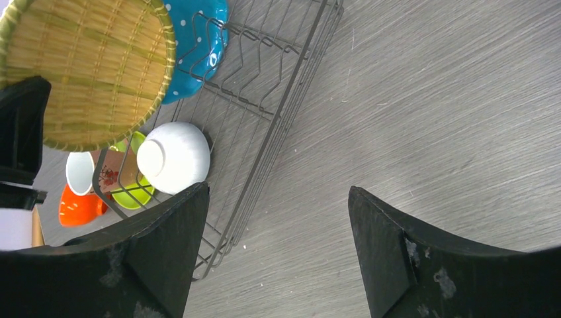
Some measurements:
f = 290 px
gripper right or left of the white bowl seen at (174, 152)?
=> Right.
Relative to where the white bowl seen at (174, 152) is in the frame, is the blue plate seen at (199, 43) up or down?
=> Up.
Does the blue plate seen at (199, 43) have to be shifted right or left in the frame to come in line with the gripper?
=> Right.
